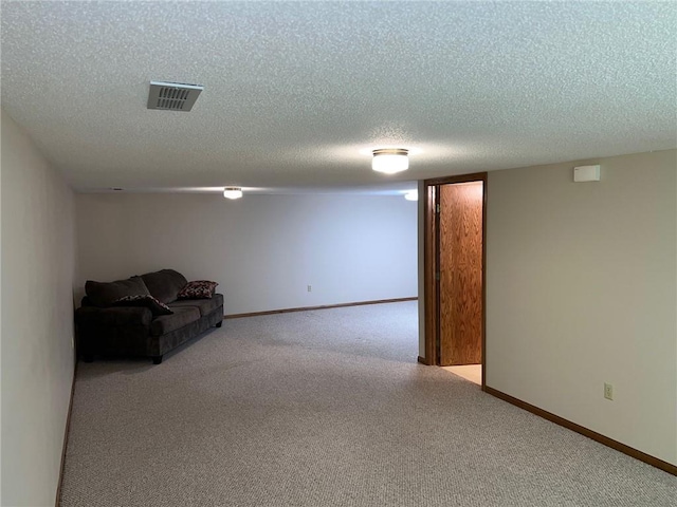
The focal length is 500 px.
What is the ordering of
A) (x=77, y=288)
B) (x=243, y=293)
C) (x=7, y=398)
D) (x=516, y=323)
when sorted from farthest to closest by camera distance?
(x=243, y=293)
(x=77, y=288)
(x=516, y=323)
(x=7, y=398)

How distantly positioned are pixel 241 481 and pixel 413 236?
671 centimetres

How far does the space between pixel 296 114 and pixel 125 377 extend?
3.99 metres

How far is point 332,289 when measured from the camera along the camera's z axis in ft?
28.2

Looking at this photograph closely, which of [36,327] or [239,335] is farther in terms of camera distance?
[239,335]

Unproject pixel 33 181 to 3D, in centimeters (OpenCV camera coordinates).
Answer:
(-153, -36, 249)

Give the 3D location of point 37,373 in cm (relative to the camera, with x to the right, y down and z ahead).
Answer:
(-138, 55, 228)

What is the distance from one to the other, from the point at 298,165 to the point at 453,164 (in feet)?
3.78

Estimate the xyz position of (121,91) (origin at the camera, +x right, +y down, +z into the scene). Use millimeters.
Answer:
(-684, -511, 1563)

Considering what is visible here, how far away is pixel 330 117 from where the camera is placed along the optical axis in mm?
1986

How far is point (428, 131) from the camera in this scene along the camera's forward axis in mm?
2285

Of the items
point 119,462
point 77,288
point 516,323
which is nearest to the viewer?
point 119,462

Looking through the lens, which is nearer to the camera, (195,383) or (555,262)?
(555,262)

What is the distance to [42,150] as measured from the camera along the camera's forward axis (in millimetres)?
2764

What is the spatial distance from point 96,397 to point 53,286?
5.02ft

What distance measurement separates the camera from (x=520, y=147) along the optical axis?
2.85m

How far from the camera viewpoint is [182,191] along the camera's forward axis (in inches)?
267

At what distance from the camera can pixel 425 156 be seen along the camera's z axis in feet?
10.5

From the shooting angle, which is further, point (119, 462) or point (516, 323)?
point (516, 323)

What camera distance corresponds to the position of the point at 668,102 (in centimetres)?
179

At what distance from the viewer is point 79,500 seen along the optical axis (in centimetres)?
277

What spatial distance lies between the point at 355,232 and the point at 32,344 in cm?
675

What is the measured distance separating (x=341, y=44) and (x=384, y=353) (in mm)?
4869
